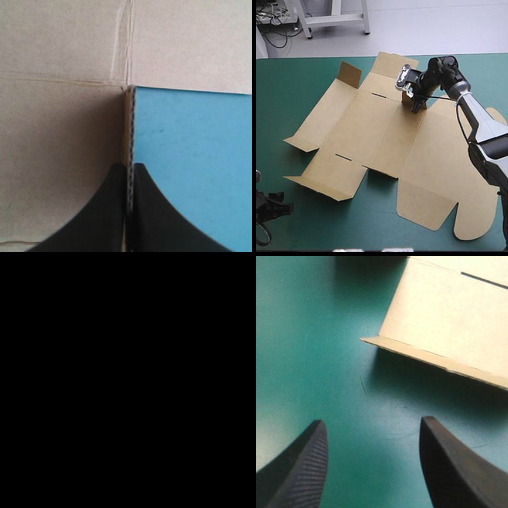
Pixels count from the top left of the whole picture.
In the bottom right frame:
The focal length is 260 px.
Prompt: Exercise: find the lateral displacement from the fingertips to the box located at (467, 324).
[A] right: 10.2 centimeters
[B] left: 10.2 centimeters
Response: A

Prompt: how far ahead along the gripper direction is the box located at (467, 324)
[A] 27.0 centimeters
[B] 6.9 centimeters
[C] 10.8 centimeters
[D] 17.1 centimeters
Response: D

